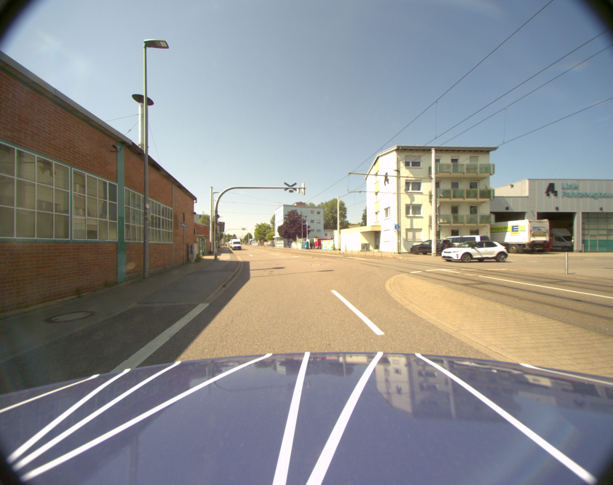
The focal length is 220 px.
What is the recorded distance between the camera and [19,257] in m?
4.68

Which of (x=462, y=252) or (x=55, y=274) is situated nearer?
(x=55, y=274)

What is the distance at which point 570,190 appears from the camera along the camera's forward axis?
2522 centimetres

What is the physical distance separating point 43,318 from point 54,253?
1561 mm

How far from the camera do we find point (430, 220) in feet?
79.4

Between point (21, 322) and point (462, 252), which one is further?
point (462, 252)

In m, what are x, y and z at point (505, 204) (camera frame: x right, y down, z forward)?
(23.00, -4.68, 24.99)

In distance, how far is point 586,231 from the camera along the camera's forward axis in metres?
25.6

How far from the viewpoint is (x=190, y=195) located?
616 inches

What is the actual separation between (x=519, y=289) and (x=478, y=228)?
22075 mm

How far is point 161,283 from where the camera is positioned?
840 centimetres

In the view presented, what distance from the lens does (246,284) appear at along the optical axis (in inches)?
344

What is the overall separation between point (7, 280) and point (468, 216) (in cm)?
3041

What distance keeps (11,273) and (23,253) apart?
463 mm

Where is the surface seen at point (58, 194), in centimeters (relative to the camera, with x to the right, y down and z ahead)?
(-674, -137, 581)

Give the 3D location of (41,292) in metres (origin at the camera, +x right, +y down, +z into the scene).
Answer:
(-6.33, 1.12, 5.12)

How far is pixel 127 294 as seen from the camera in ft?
22.8

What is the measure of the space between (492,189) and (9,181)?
32986 mm

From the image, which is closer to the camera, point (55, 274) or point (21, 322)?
point (21, 322)

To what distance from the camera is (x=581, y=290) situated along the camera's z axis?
686 cm

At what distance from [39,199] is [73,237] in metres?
1.25

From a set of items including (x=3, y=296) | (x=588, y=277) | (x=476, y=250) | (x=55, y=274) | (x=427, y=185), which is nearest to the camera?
(x=3, y=296)

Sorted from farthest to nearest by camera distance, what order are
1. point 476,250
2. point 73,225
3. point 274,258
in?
point 274,258, point 476,250, point 73,225
